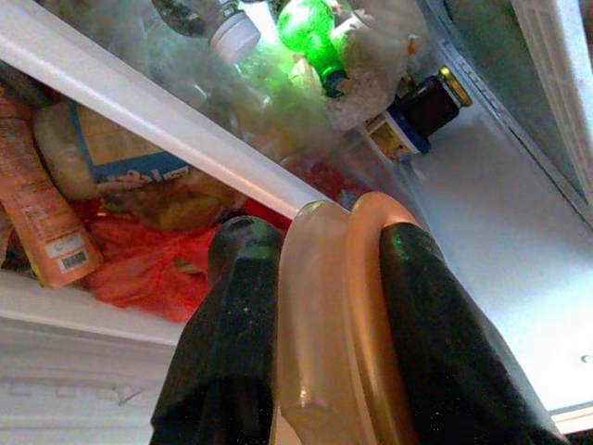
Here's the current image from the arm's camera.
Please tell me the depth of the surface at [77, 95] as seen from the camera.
15.2 cm
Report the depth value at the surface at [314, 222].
9.2 cm
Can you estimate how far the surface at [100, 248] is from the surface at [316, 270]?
33.2 cm
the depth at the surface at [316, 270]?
7.6 cm
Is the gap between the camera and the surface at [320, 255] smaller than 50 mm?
no
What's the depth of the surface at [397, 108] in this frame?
49.2 cm
